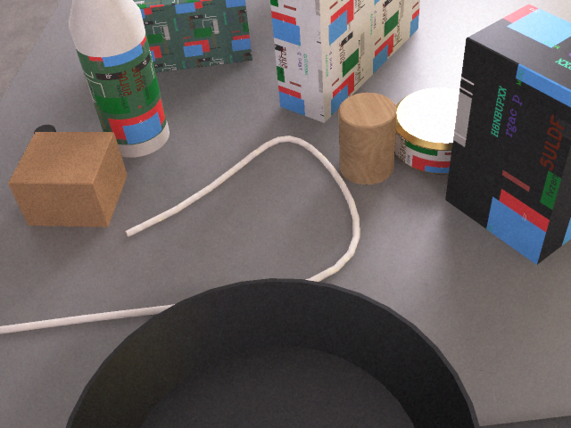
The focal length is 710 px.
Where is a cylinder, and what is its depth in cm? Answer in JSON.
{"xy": [367, 137], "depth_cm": 56.5}
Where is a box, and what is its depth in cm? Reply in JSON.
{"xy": [70, 179], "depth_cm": 55.8}
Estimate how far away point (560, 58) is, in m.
0.449
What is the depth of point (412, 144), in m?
0.592
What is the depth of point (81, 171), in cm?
56.4
